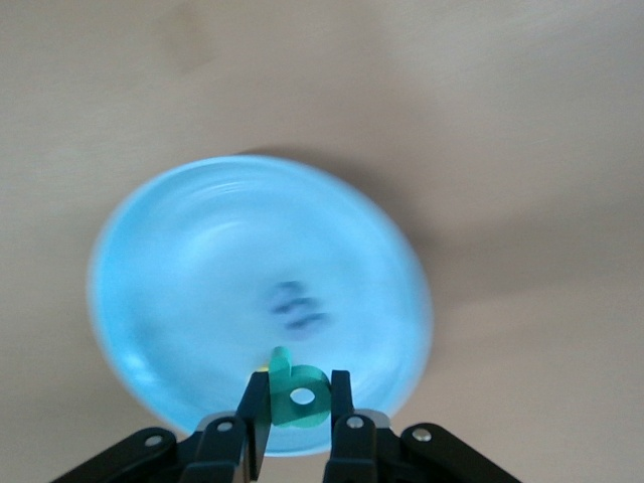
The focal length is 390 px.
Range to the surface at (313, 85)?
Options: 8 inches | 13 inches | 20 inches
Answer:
8 inches
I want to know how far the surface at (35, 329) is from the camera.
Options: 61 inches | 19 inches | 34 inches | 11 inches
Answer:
11 inches
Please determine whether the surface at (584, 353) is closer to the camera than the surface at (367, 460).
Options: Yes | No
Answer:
No
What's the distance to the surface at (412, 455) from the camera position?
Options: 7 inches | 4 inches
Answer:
4 inches
